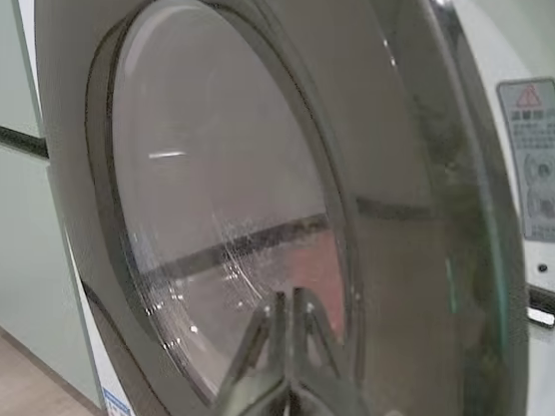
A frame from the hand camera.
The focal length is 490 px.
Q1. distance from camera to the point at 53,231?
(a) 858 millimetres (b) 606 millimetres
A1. (b)

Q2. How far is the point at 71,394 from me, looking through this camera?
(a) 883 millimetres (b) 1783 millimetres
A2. (a)

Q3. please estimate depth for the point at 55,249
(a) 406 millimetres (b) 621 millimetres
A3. (b)

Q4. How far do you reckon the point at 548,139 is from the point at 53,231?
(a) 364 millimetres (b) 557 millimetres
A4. (b)

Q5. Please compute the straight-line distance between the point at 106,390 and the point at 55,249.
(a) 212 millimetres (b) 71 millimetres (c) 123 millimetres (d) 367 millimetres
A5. (a)

